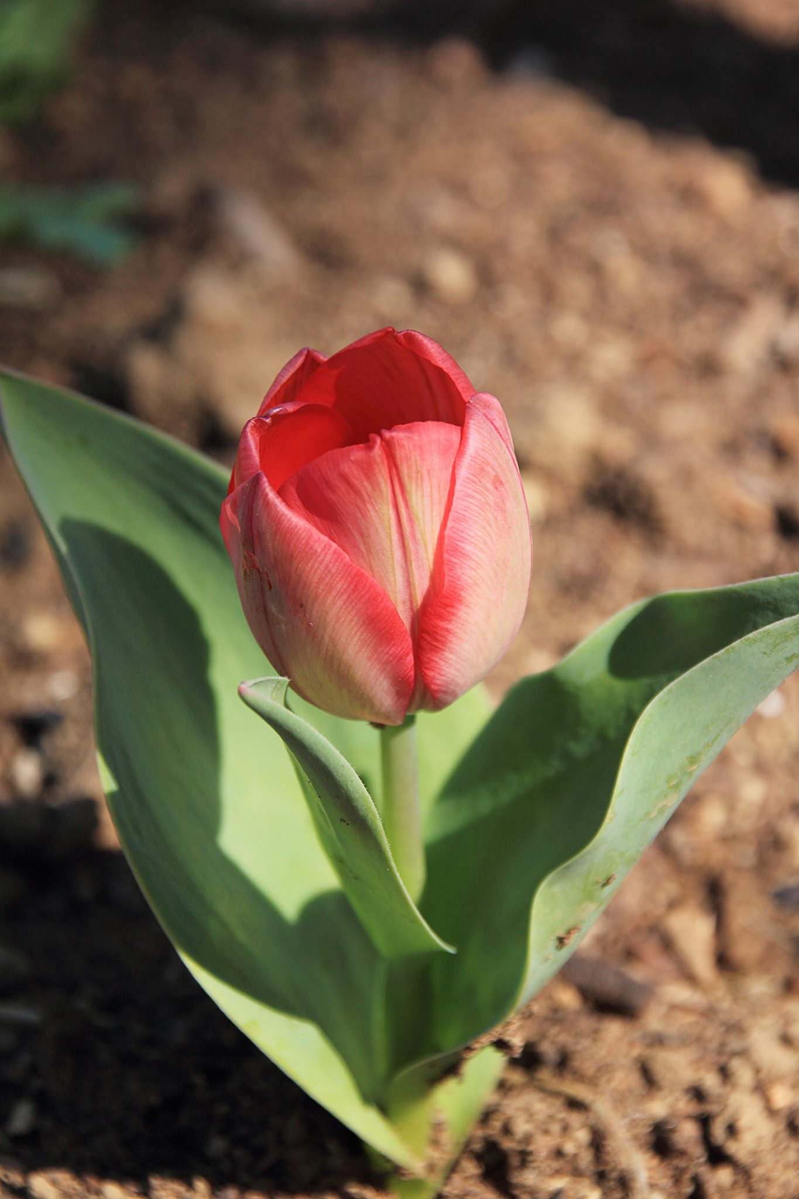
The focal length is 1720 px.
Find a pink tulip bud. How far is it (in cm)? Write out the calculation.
Location: (380, 527)
Edges: (369, 336), (391, 720)
Span in pixels = sqrt((391 - 369)^2 + (720 - 336)^2) = 385 px
Real span ≈ 5.9 cm
Depth = focal length * real span / span in pixels = 1720 * 5.9 / 385 = 26.4 cm
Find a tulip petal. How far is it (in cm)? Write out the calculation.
Location: (477, 562)
Edges: (451, 702), (494, 397)
Span in pixels = sqrt((494 - 451)^2 + (702 - 397)^2) = 308 px
Real span ≈ 4.7 cm
Depth = focal length * real span / span in pixels = 1720 * 4.7 / 308 = 26.2 cm
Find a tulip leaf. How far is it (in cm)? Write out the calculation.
Location: (346, 828)
Edges: (265, 679), (416, 952)
Span in pixels = sqrt((416 - 265)^2 + (952 - 679)^2) = 312 px
Real span ≈ 5.0 cm
Depth = focal length * real span / span in pixels = 1720 * 5.0 / 312 = 27.6 cm
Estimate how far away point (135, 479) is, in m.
0.333
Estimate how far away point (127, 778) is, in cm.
30.1
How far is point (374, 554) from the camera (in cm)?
26.0
